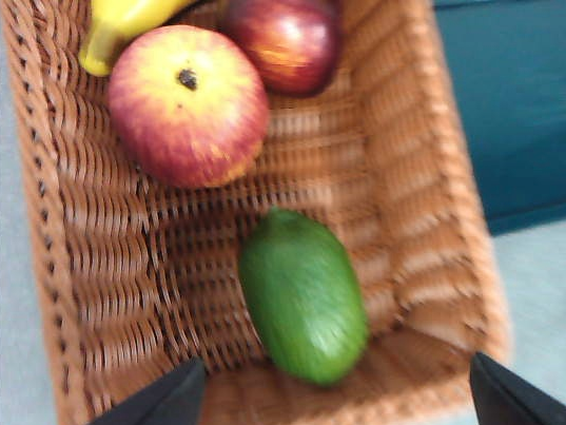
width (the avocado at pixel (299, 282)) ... 2in
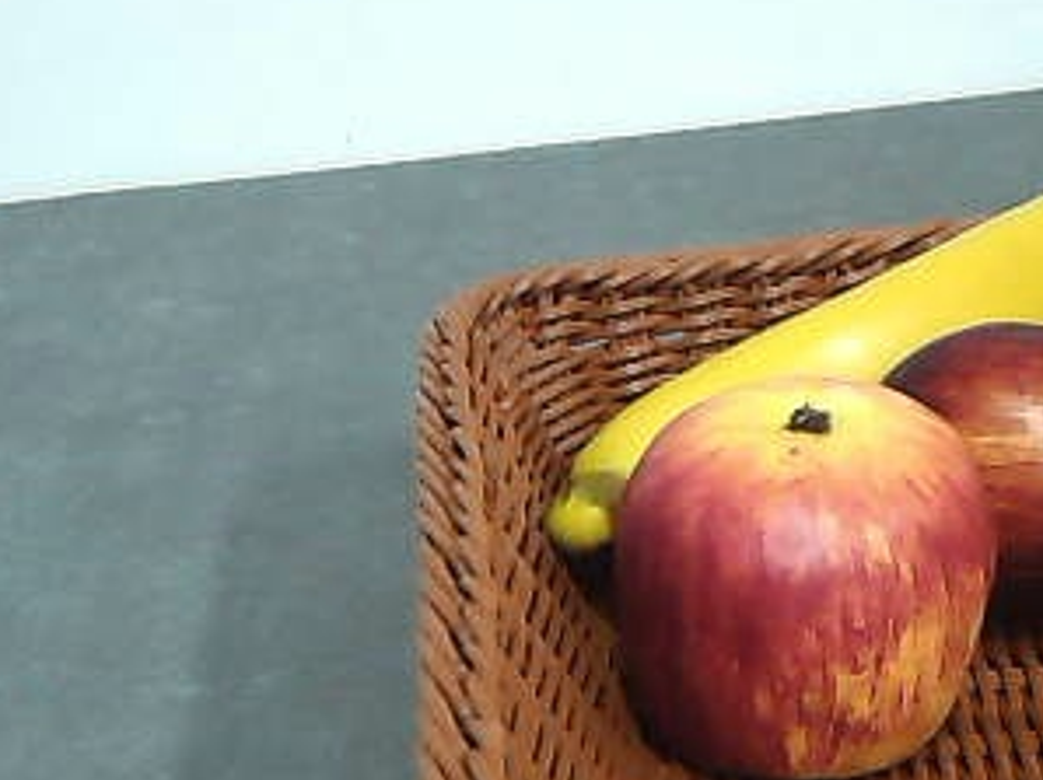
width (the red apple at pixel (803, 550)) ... 3in
